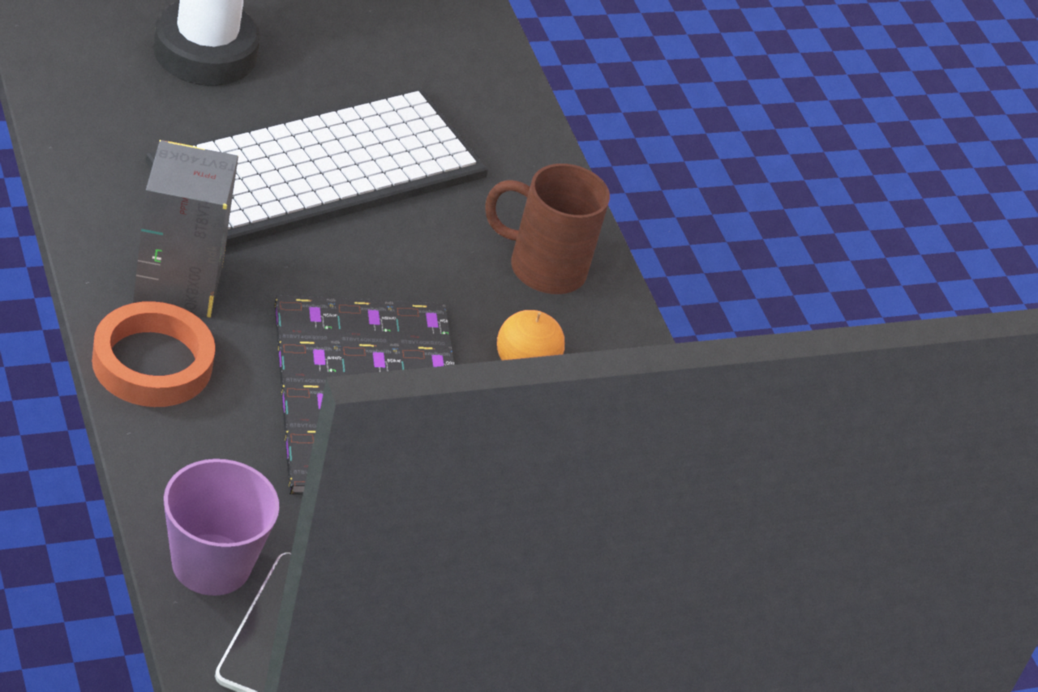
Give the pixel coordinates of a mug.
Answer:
[554,226]

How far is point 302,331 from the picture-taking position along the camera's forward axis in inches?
83.25

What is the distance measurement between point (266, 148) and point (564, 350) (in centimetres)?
36.3

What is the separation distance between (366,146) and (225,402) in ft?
1.185

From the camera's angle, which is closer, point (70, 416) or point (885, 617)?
point (885, 617)

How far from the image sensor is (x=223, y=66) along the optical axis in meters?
2.326

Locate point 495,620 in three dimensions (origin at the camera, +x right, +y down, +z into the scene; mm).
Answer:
(-15, 168, 1470)

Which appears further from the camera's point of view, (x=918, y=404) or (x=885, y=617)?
(x=885, y=617)

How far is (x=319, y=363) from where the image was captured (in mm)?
2091

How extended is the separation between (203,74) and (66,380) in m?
0.801

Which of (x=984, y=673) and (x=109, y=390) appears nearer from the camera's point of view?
(x=984, y=673)

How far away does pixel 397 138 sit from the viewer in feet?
7.614

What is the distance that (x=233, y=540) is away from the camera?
1941 millimetres

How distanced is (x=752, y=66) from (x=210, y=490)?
2.028 metres

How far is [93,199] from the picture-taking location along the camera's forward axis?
7.213ft

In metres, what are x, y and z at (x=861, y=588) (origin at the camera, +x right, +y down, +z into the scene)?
(0.225, 0.159, 1.575)

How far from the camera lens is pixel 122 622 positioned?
277.3 cm

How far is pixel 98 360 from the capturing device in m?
2.030
